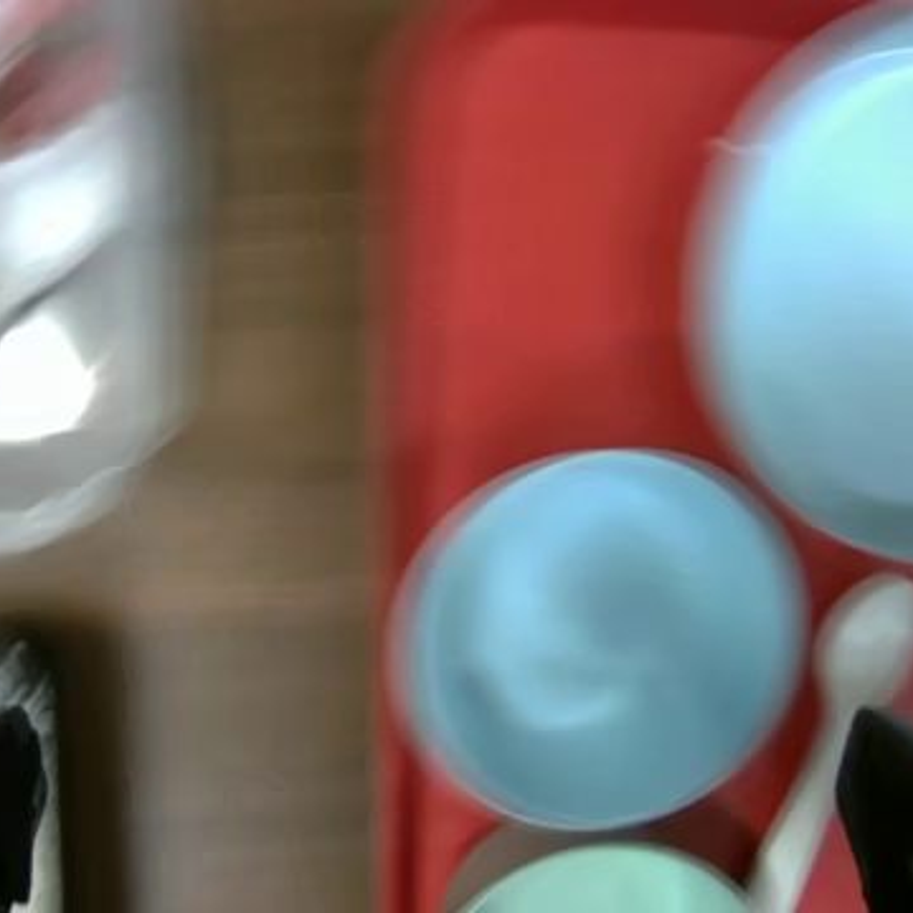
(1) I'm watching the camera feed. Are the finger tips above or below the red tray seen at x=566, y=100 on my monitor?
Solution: In the shot, the finger tips are below the red tray seen at x=566, y=100.
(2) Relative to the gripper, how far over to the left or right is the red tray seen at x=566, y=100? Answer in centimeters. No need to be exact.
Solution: It's 4 centimeters to the right.
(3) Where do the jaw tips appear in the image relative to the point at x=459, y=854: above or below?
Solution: In the image, the jaw tips are above the point at x=459, y=854.
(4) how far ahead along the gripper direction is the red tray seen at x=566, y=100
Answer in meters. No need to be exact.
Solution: 0.22 meters.
